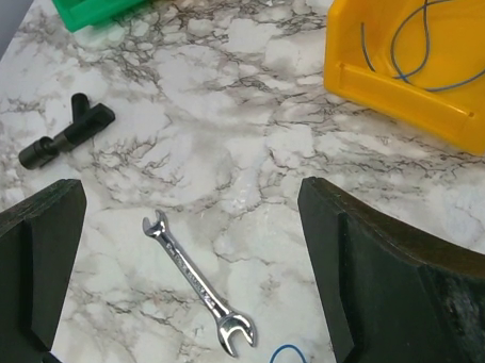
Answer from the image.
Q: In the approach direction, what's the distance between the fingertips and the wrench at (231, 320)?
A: 1.5 centimetres
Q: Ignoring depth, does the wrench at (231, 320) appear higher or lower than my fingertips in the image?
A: lower
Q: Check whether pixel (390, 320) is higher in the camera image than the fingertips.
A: no
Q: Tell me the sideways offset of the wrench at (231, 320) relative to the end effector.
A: right by 2.5 centimetres
